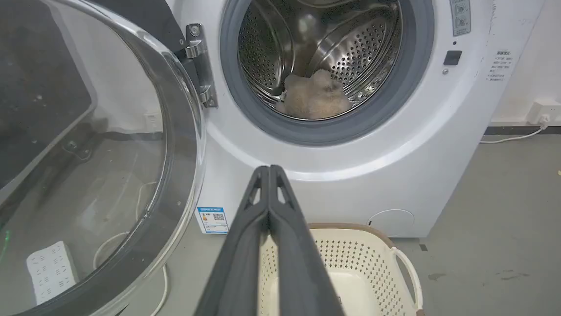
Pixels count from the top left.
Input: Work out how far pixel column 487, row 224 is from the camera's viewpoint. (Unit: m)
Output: 0.688 meters
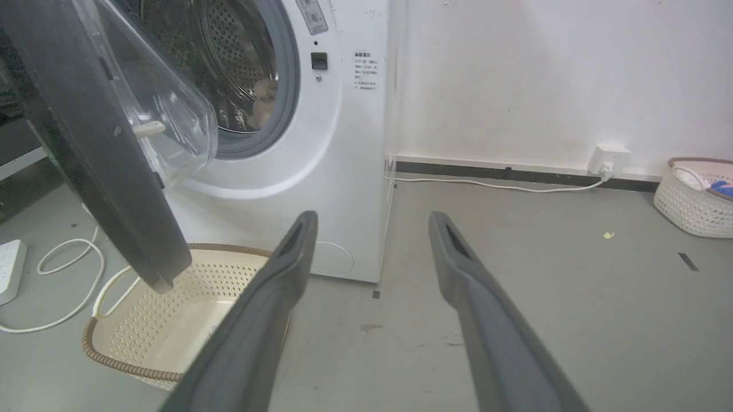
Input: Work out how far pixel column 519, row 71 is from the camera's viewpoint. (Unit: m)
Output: 0.800 meters
